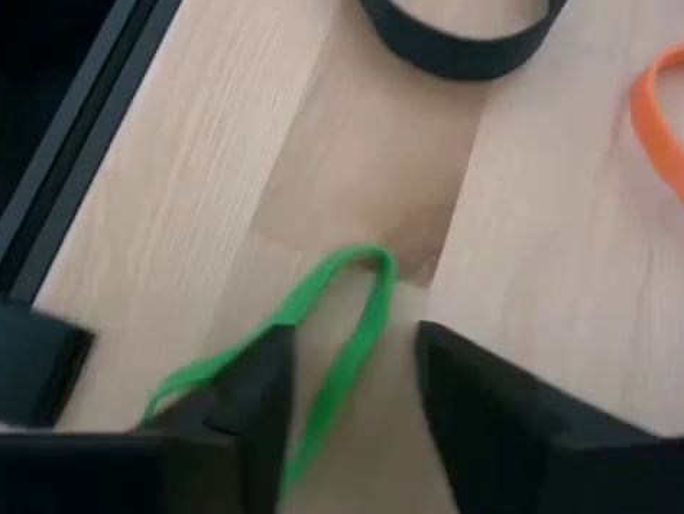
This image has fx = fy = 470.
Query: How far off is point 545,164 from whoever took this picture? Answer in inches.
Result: 4.0
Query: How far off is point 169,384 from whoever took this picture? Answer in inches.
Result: 3.6
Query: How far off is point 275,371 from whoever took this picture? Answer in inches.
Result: 3.1
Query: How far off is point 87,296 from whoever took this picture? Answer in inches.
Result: 3.8
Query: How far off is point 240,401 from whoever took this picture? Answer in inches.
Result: 2.6
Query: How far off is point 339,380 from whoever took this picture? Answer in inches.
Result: 3.6
